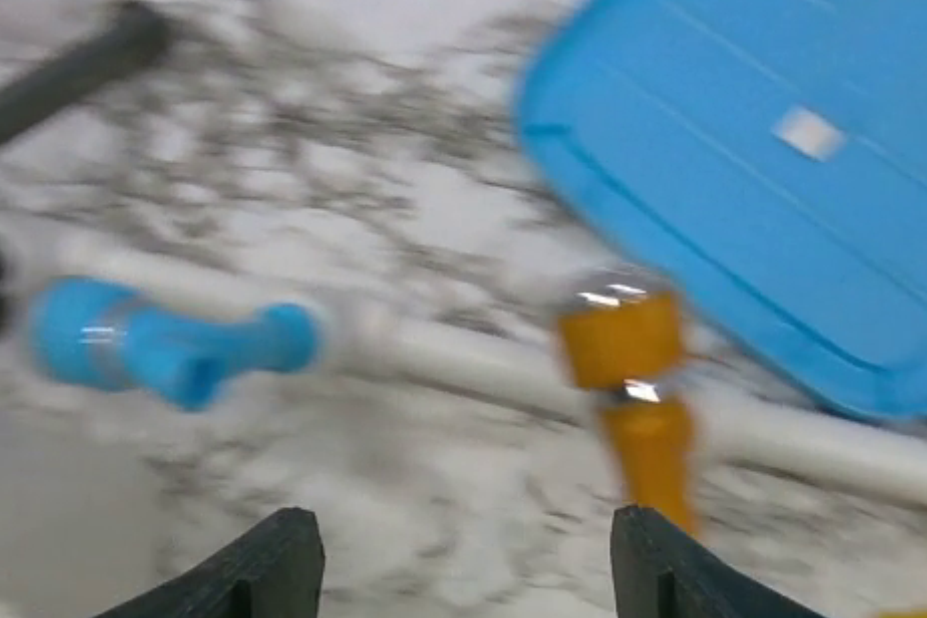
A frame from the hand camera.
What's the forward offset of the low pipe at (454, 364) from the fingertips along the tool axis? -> 15.4 cm forward.
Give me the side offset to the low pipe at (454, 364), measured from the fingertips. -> About 1.2 cm to the left.
